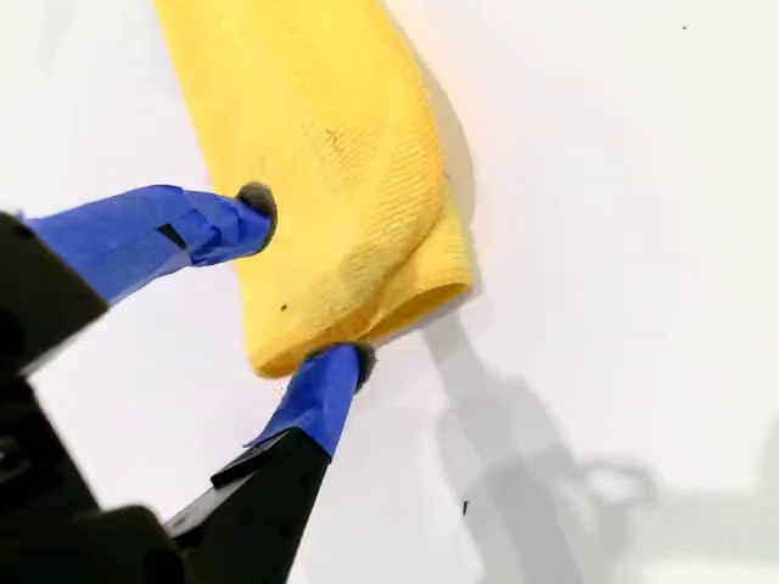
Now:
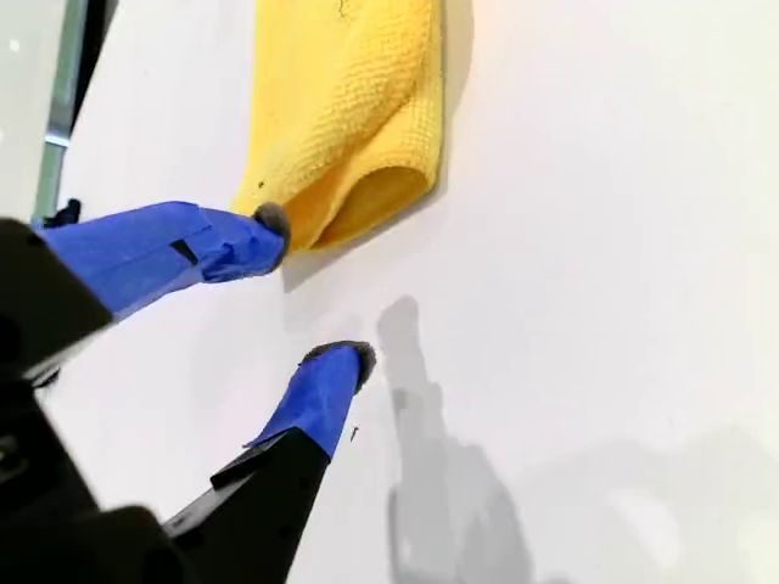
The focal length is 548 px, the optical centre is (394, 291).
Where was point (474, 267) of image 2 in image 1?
[532, 337]
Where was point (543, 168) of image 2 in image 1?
[572, 243]
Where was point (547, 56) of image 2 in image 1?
[542, 146]
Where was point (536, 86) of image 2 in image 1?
[539, 173]
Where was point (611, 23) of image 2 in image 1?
[596, 114]
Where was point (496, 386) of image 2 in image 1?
[590, 436]
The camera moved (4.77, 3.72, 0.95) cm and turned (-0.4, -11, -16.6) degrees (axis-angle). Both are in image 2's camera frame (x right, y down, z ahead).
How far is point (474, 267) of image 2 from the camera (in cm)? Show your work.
Match in image 1: (532, 337)
Lens distortion: small
Without the rotation = (532, 337) rotated by (0.4, 11, 16.6) degrees = (629, 392)
Shift in x = 629 - 474 = 155 px
Pixels from centre = 629 - 394 = 235 px
Depth = (focal length · move right - pixels from centre · move ahead) / shift = (548 · 4.77 - 235 · 0.95) / 155 = (2613.96 - 223.25) / 155 = 2390.71 / 155 = 15.4 cm
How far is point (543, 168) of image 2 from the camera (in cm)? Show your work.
Match in image 1: (572, 243)
Lens distortion: small
Without the rotation = (572, 243) rotated by (0.4, 11, 16.6) degrees = (704, 308)
Shift in x = 704 - 543 = 161 px
Pixels from centre = 704 - 394 = 310 px
Depth = (focal length · move right - pixels from centre · move ahead) / shift = (548 · 4.77 - 310 · 0.95) / 161 = (2613.96 - 294.5) / 161 = 2319.46 / 161 = 14.4 cm
